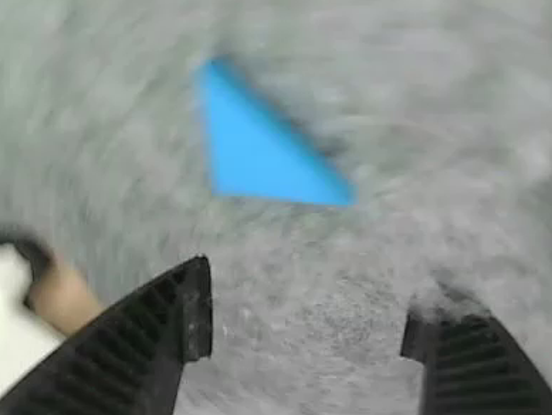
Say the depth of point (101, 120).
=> 16.3 cm
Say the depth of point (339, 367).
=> 21.2 cm
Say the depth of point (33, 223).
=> 18.8 cm
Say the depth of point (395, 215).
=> 17.3 cm
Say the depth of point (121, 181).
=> 17.4 cm
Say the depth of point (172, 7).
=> 14.3 cm
